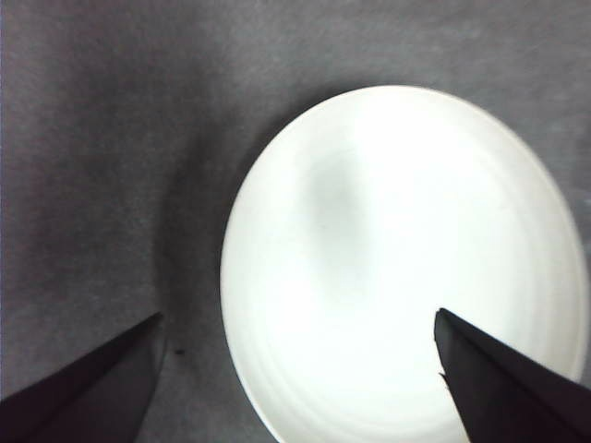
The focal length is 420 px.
the white plate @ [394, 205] horizontal offset from tool tip (centimetres; count left as positive):
-5.2
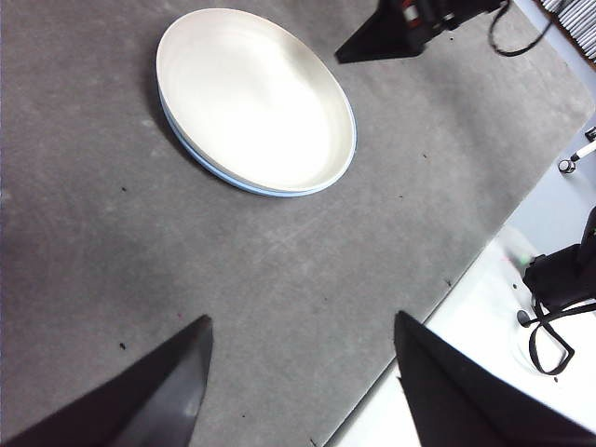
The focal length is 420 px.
the white plate @ [251, 98] horizontal offset from tool tip (centimetres; use signs: + is left):
5.6
